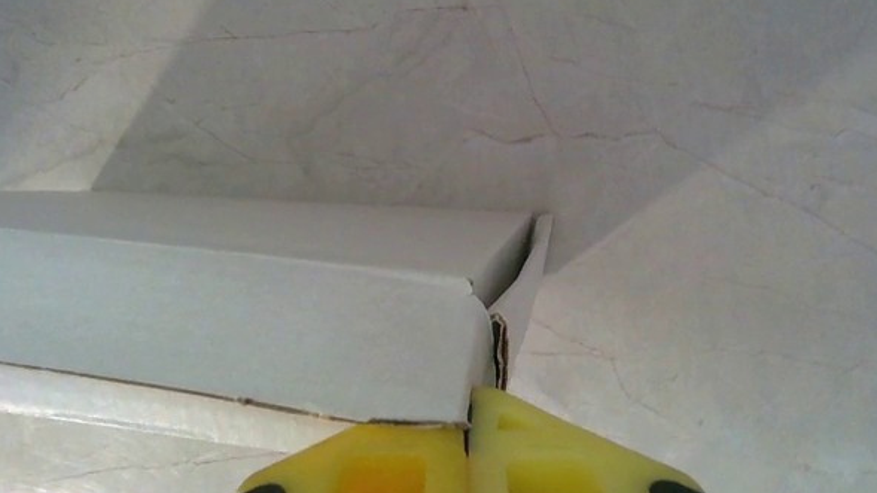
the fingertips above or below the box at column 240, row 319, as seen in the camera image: Below.
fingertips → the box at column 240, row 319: 0.04 m.
